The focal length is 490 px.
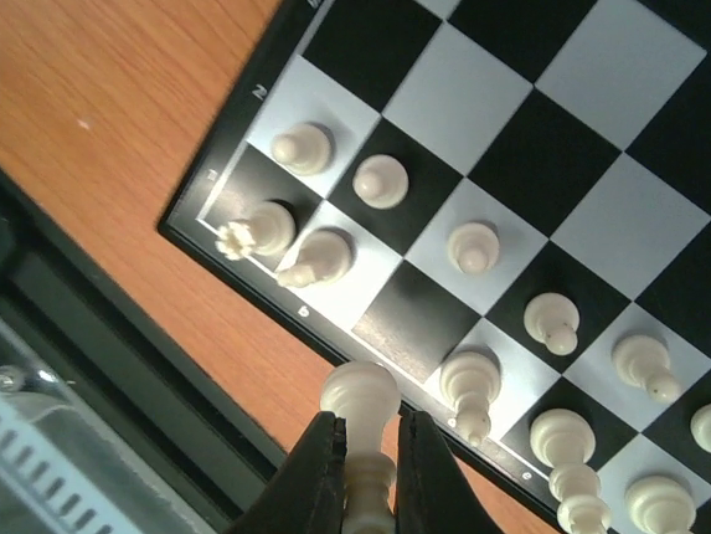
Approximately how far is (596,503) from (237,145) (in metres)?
0.145

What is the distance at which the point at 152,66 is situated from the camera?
17.5cm

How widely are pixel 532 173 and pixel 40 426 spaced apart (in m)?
0.241

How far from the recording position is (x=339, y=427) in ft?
0.273

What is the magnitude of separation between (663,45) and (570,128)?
31 millimetres

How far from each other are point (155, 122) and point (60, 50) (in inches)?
1.78

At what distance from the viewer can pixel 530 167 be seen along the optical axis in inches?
5.52

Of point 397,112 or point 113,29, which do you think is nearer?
point 397,112

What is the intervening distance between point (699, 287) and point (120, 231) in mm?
202

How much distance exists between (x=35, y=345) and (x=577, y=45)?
24.2 cm

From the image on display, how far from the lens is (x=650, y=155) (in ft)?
0.436

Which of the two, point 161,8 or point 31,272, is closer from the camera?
point 161,8

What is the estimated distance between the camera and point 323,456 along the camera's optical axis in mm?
71

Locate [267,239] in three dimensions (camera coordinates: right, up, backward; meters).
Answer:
(-0.027, 0.009, -0.150)

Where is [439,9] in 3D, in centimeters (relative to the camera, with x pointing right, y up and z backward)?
(2.4, 7.3, -13.6)

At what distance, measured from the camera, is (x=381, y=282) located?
0.519 feet

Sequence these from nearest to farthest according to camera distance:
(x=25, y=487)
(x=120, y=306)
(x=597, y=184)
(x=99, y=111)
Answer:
(x=597, y=184) < (x=99, y=111) < (x=120, y=306) < (x=25, y=487)

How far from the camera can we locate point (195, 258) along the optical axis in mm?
171

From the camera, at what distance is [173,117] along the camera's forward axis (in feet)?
0.582

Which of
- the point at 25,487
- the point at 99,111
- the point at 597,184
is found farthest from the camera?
the point at 25,487

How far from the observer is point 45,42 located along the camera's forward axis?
0.181 metres

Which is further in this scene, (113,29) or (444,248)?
(113,29)

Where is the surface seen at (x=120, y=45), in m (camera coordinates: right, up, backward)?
(-0.084, 0.080, -0.175)
